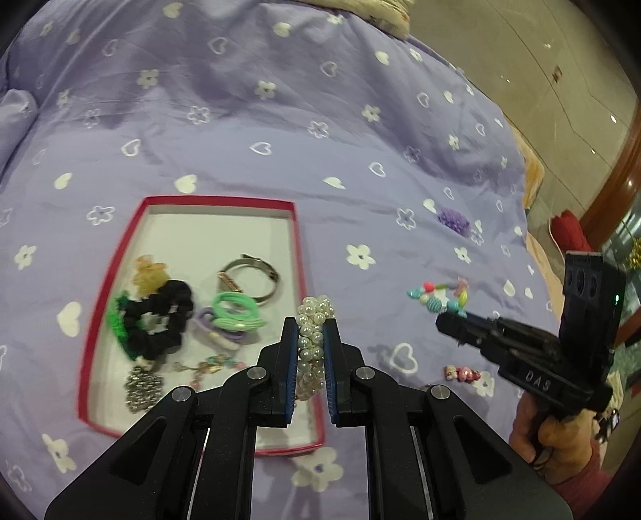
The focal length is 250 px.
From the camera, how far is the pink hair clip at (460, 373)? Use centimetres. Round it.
24 centimetres
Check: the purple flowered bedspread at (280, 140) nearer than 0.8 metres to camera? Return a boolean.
True
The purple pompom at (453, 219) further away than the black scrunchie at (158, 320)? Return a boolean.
True
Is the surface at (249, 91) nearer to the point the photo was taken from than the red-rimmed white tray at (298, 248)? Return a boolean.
False
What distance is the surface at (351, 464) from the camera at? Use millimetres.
156 millimetres
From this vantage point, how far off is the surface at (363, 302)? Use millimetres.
291 millimetres
